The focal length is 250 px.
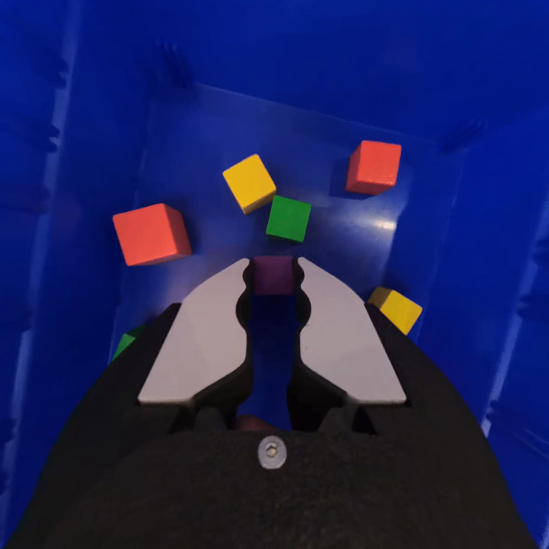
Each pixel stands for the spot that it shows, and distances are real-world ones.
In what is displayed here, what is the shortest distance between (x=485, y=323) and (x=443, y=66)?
11.1cm

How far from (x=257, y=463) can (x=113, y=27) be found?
6.57 inches

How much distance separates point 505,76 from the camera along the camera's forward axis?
98mm

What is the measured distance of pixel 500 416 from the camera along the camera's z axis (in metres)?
0.100

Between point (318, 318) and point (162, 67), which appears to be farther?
point (162, 67)

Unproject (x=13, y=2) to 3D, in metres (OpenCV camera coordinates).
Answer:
(-0.078, -0.082, 0.077)

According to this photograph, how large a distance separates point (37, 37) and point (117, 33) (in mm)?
39

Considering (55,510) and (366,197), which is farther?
(366,197)

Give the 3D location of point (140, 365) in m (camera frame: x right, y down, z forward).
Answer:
(-0.038, 0.026, 0.070)

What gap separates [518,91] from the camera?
10.3 centimetres

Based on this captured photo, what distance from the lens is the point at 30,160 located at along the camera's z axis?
91mm

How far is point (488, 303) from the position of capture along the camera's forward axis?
0.115 meters

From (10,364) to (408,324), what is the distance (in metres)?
0.179

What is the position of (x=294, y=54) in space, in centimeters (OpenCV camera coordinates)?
(0.9, -9.7, 11.2)

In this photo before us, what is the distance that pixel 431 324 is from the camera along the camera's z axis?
144mm

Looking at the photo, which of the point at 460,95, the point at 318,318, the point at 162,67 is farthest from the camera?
the point at 162,67

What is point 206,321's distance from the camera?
8.5 centimetres

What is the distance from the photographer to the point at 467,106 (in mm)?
116

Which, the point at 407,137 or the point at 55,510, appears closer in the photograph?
the point at 55,510

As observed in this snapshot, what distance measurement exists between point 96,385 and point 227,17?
14.2cm

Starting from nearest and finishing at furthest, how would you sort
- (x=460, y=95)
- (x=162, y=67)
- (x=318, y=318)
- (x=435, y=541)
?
(x=435, y=541) → (x=318, y=318) → (x=460, y=95) → (x=162, y=67)

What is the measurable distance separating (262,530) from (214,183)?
0.482 ft

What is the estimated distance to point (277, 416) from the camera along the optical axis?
6.12 inches
